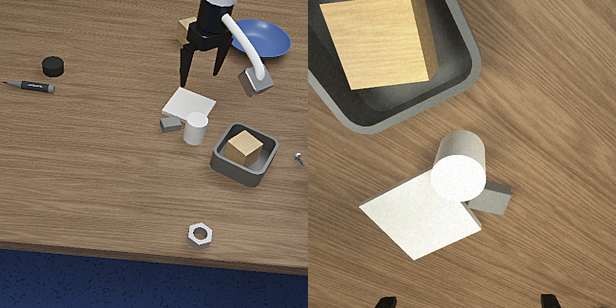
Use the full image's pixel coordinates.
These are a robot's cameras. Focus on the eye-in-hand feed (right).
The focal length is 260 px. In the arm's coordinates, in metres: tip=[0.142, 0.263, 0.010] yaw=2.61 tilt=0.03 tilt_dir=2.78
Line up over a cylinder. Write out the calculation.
Cylinder: at (460, 167)
Spot straight below the gripper: (473, 185)
Offset right in the picture ≈ -0.010 m
Offset up in the picture ≈ 0.017 m
Picture right, in the arm's axes = (cos(yaw), sin(yaw)) = (cos(2.61), sin(2.61)) = (-0.862, 0.507)
Picture up, in the arm's axes = (-sin(yaw), cos(yaw)) = (-0.507, -0.862)
Move = offset right × picture right + offset up × picture up = -0.010 × (-0.862, 0.507) + 0.017 × (-0.507, -0.862) = (0.000, -0.020) m
New position = tip + move = (0.142, 0.263) + (0.000, -0.020) = (0.142, 0.243) m
Length of the move = √(0.000² + (-0.020)²) = 0.02000 m
Already lined up (within 0.02 m)? 0.02000 ≥ 0.02, so no
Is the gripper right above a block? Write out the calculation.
Block: at (492, 198)
Spot straight below the gripper: (473, 185)
Offset right in the picture ≈ 0.016 m
Offset up in the picture ≈ -0.038 m
Picture right, in the arm's axes = (cos(yaw), sin(yaw)) = (cos(2.61), sin(2.61)) = (-0.862, 0.507)
Picture up, in the arm's axes = (-sin(yaw), cos(yaw)) = (-0.507, -0.862)
Move = offset right × picture right + offset up × picture up = 0.016 × (-0.862, 0.507) + (-0.038) × (-0.507, -0.862) = (0.005, 0.041) m
New position = tip + move = (0.142, 0.263) + (0.005, 0.041) = (0.147, 0.304) m
Length of the move = √(0.005² + 0.041²) = 0.041 m
Lined up (within 0.02 m)? 0.041 ≥ 0.02, so no
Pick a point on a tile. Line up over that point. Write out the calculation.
Tile: at (420, 215)
Spot straight below the gripper: (473, 185)
Offset right in the picture ≈ -0.059 m
Offset up in the picture ≈ -0.064 m
Picture right, in the arm's axes = (cos(yaw), sin(yaw)) = (cos(2.61), sin(2.61)) = (-0.862, 0.507)
Picture up, in the arm's axes = (-sin(yaw), cos(yaw)) = (-0.507, -0.862)
Move = offset right × picture right + offset up × picture up = -0.059 × (-0.862, 0.507) + (-0.064) × (-0.507, -0.862) = (0.083, 0.025) m
New position = tip + move = (0.142, 0.263) + (0.083, 0.025) = (0.225, 0.288) m
Length of the move = √(0.083² + 0.025²) = 0.087 m
Already lined up (within 0.02 m)? 0.087 ≥ 0.02, so no
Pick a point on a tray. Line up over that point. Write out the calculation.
Tray: at (380, 102)
Spot straight below the gripper: (473, 185)
Offset right in the picture ≈ -0.079 m
Offset up in the picture ≈ 0.055 m
Picture right, in the arm's axes = (cos(yaw), sin(yaw)) = (cos(2.61), sin(2.61)) = (-0.862, 0.507)
Picture up, in the arm's axes = (-sin(yaw), cos(yaw)) = (-0.507, -0.862)
Move = offset right × picture right + offset up × picture up = -0.079 × (-0.862, 0.507) + 0.055 × (-0.507, -0.862) = (0.040, -0.087) m
New position = tip + move = (0.142, 0.263) + (0.040, -0.087) = (0.182, 0.176) m
Length of the move = √(0.040² + (-0.087)²) = 0.096 m
Already lined up (within 0.02 m)? 0.096 ≥ 0.02, so no
